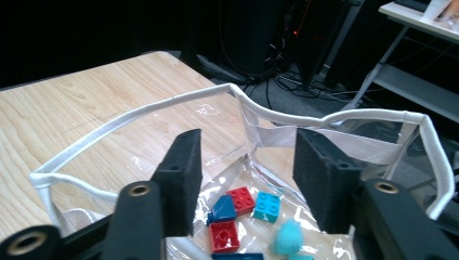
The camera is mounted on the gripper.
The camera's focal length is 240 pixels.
### Is the teal toy brick near x=266, y=208 more than 0.6 inches in width? Reply YES or NO.
YES

